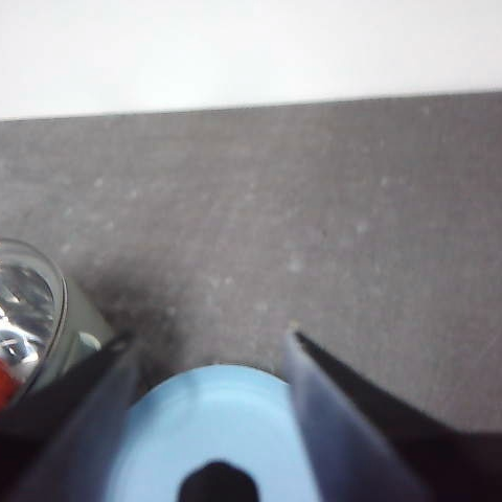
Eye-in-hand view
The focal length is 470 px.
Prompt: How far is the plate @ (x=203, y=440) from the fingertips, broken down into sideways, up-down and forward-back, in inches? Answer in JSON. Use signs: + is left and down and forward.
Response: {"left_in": 0.2, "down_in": 9.0, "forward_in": 8.1}

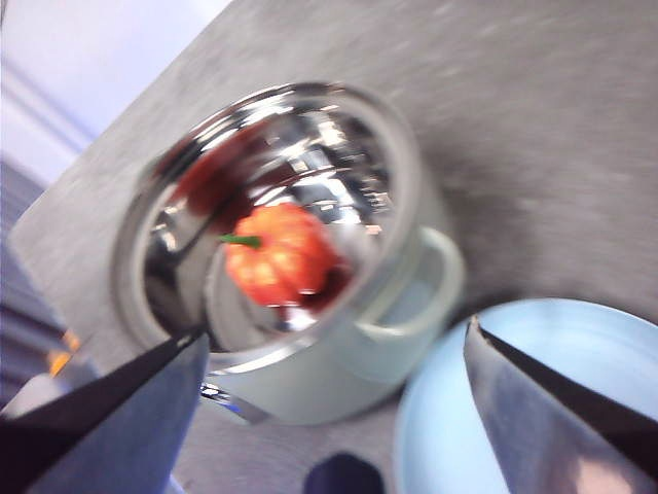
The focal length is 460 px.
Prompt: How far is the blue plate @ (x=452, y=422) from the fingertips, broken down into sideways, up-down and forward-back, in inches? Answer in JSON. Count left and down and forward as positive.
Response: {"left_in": -3.2, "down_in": 6.3, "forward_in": 5.6}

